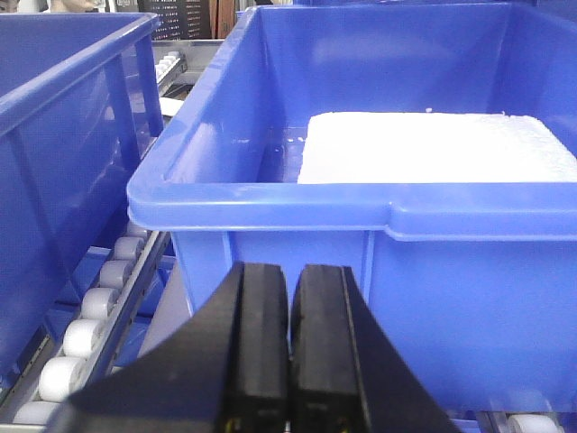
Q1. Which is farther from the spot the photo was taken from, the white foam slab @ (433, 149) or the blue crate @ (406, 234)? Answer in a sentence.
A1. Between the white foam slab @ (433, 149) and the blue crate @ (406, 234), the more distant from the lens is the white foam slab.

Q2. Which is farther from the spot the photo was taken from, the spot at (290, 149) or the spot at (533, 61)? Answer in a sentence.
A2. Between the spot at (290, 149) and the spot at (533, 61), the more distant from the lens is the spot at (290, 149).

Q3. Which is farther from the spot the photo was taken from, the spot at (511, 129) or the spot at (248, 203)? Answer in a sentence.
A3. Between the spot at (511, 129) and the spot at (248, 203), the more distant from the lens is the spot at (511, 129).

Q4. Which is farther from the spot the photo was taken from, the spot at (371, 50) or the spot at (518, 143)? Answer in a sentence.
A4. Between the spot at (371, 50) and the spot at (518, 143), the more distant from the lens is the spot at (371, 50).

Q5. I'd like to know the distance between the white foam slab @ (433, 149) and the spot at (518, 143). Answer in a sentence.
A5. The segment joining the white foam slab @ (433, 149) and the spot at (518, 143) has a length of 3.1 inches.

